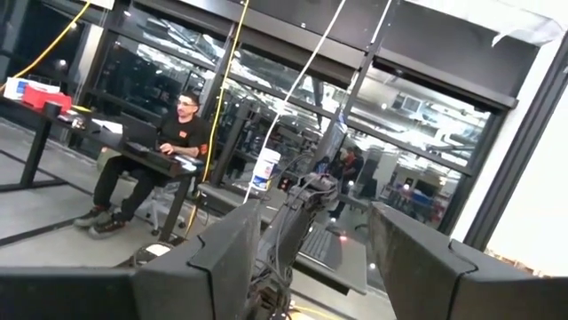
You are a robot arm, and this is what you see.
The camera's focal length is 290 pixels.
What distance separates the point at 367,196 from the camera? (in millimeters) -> It's about 3644 millimeters away.
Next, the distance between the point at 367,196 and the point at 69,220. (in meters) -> ~3.148 meters
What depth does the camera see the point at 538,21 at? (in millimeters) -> 2839 millimeters from the camera.
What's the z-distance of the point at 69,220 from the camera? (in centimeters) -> The camera is 247.7 centimeters from the point at 69,220.
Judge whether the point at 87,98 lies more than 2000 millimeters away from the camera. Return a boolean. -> true
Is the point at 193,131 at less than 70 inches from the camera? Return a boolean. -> false
